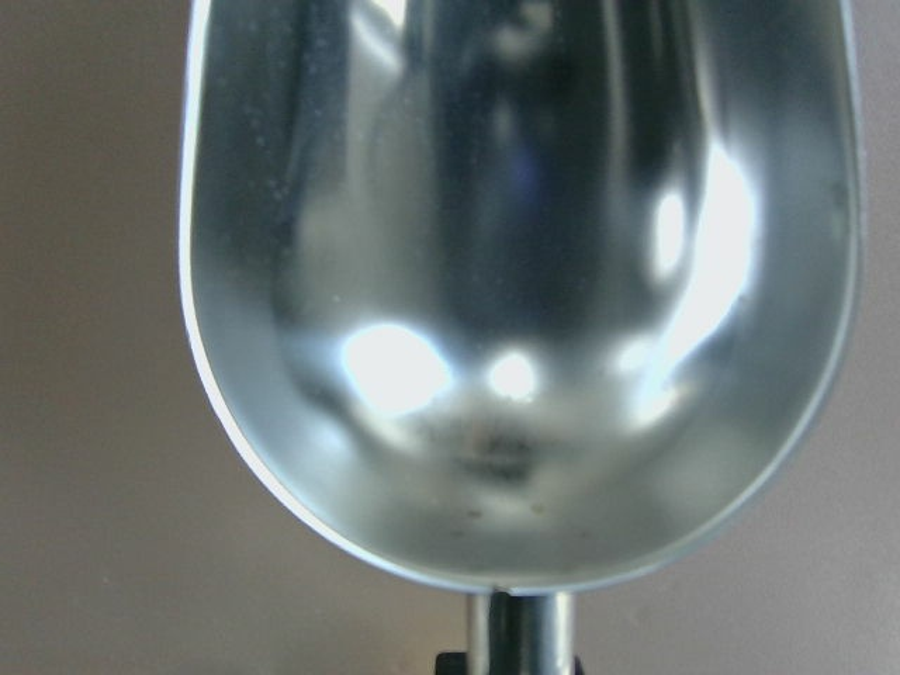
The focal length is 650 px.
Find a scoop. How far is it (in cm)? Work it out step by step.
Pixel: (521, 253)
Opposite edges: (190, 337), (844, 337)
Span in pixels = 844 - 190 = 654 px
True span ≈ 12.0 cm
Distance = focal length × true span / span in pixels = 650 × 12.0 / 654 = 11.9 cm
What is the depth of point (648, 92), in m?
0.121
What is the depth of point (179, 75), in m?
0.171
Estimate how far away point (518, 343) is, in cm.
11.2
